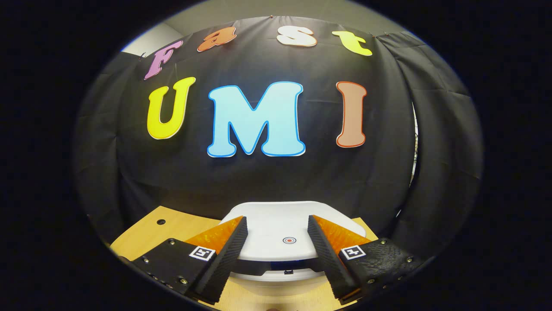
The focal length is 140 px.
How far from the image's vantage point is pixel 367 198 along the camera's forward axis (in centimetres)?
54.6

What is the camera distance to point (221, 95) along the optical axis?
16.06 inches

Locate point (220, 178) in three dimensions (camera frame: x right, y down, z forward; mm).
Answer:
(-217, 82, 486)

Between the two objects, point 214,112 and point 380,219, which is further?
point 380,219

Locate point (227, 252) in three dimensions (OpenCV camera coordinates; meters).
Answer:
(-0.036, 0.076, 0.071)

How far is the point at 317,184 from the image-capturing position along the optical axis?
0.517m

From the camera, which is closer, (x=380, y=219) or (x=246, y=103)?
(x=246, y=103)

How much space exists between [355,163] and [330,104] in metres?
0.291

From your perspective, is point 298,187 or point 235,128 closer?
point 235,128

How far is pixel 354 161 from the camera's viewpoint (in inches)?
19.89

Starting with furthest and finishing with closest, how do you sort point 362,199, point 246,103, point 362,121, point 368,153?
point 362,199 → point 368,153 → point 362,121 → point 246,103

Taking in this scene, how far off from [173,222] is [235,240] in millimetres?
658

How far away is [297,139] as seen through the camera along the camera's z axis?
0.433 m

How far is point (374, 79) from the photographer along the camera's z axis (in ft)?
1.291

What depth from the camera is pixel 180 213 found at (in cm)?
55.1

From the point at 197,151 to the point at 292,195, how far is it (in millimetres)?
416

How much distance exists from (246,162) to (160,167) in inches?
17.68

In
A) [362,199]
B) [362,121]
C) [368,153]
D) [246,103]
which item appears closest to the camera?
[246,103]

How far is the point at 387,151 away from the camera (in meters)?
0.474

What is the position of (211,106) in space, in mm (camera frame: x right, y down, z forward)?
(-237, -217, 421)

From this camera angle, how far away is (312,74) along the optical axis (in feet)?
1.298

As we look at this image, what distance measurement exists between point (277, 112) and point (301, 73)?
7.99 inches

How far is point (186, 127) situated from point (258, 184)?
38.4 centimetres
